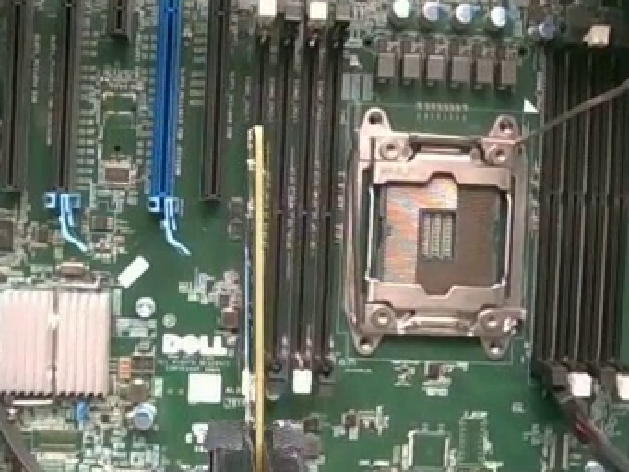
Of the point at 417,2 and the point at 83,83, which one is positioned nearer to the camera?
the point at 83,83

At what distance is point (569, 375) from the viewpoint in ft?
1.035

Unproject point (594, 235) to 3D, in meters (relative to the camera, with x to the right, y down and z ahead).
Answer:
(0.119, -0.001, 0.327)

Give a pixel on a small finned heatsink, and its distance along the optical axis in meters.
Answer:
(52, 340), 0.286 meters

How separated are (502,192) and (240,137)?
114mm

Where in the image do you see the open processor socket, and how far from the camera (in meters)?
(438, 227), 0.317 meters

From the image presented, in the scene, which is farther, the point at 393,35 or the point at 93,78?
the point at 393,35

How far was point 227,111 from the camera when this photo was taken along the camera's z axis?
0.302 metres

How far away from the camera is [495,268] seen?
32.2cm

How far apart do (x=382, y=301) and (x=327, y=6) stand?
123mm

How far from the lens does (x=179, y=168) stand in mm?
300

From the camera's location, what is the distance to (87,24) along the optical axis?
291 mm

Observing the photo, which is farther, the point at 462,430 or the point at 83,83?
the point at 462,430

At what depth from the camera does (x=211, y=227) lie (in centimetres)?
30.3

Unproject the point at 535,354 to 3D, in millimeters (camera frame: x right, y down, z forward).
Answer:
(94, 51, 326)

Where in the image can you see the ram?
(261,303)

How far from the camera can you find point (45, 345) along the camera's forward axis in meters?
0.285

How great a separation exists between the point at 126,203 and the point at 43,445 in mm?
107

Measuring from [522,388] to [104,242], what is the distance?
0.191 meters

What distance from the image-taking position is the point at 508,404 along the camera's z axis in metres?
0.328
